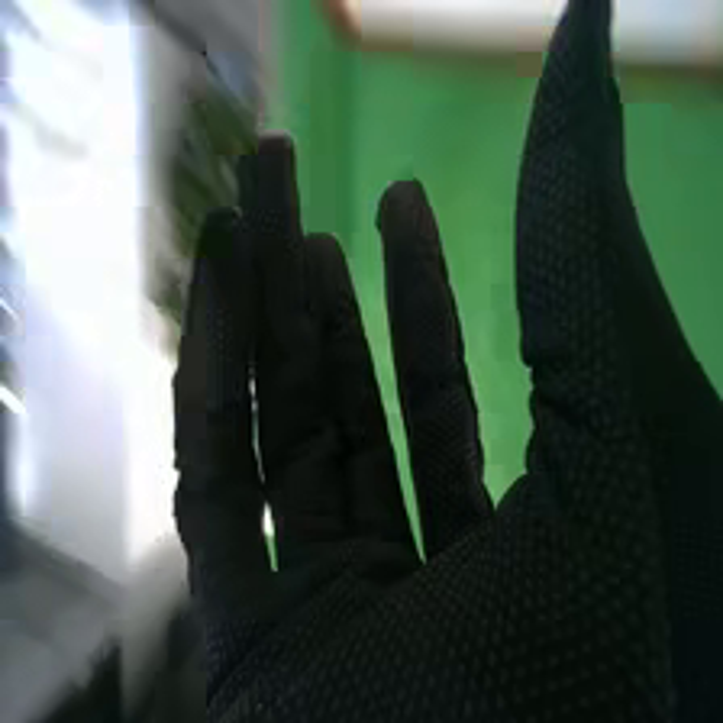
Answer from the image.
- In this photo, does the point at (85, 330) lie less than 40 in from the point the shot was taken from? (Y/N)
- N
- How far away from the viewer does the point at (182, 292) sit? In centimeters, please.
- I'd say 277.0 cm.
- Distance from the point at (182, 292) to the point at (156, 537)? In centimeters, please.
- I get 110.2 cm.
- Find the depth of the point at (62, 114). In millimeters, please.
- About 2456 mm.
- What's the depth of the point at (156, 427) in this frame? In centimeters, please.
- It's roughly 276.2 cm from the lens.
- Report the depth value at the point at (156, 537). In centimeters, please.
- Approximately 283.7 cm.
